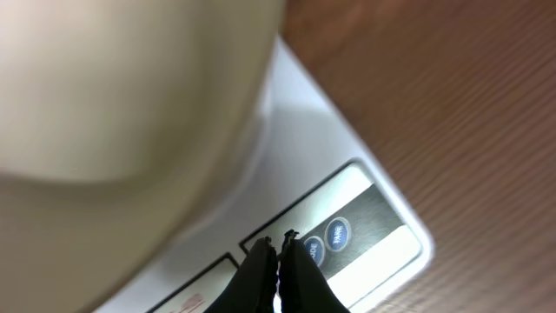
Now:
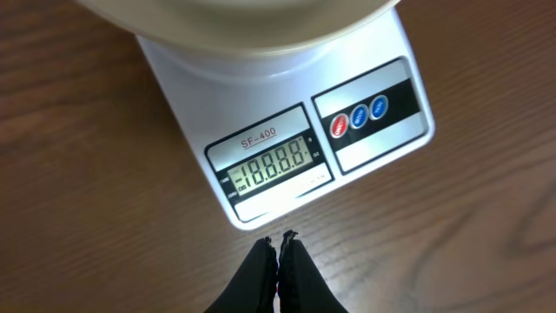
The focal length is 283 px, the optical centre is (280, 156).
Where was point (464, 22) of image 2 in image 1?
[442, 78]
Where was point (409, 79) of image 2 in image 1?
[374, 186]
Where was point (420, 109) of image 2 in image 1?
[403, 223]
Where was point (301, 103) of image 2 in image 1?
[228, 255]
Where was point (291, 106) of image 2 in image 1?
[215, 261]
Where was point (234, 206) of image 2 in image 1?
out of view
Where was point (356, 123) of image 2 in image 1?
hidden
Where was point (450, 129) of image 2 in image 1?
[463, 228]
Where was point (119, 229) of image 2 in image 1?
out of view
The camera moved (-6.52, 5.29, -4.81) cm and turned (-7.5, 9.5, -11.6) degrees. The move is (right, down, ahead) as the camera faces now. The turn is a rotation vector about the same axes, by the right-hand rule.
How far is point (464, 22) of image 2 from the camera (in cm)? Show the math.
Match in image 1: (442, 78)
Lens distortion: small
Corrected for the turn = (442, 78) rotated by (7.5, -9.5, 11.6) degrees = (404, 74)
Shift in x = 404 - 464 = -60 px
Pixels from centre = 404 - 280 = 124 px
Depth = (focal length × move right - pixels from centre × move ahead) / shift = (283 × (-6.52) - 124 × (-4.81)) / (-60) = (-1845.16 - (-596.44)) / (-60) = -1248.72 / (-60) = 20.8 cm
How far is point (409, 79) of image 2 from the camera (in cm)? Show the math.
Match in image 1: (374, 186)
Lens distortion: small
Corrected for the turn = (374, 186) rotated by (7.5, -9.5, 11.6) degrees = (320, 161)
Shift in x = 320 - 409 = -89 px
Pixels from centre = 320 - 280 = 40 px
Depth = (focal length × move right - pixels from centre × move ahead) / shift = (283 × (-6.52) - 40 × (-4.81)) / (-89) = (-1845.16 - (-192.4)) / (-89) = -1652.76 / (-89) = 18.6 cm
